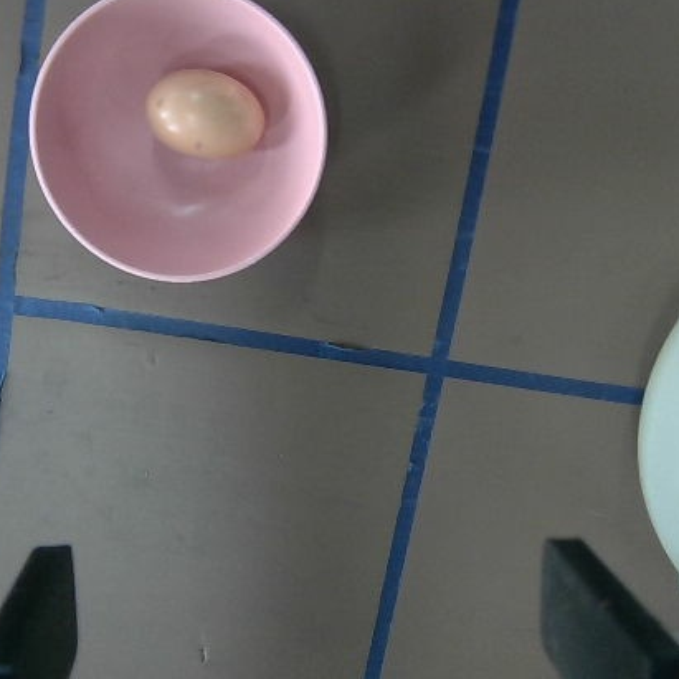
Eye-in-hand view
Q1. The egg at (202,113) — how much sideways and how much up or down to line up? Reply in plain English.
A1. Go 0.031 m to the left and 0.117 m up.

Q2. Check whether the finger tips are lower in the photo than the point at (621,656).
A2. No.

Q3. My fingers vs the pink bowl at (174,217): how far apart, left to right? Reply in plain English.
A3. 0.048 m to the left.

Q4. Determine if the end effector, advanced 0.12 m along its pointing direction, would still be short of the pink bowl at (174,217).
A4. Yes

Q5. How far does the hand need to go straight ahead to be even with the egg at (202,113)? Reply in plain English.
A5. Roughly 0.214 m.

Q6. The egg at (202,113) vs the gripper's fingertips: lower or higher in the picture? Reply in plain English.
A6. In the picture, the egg at (202,113) appears higher than the gripper's fingertips.

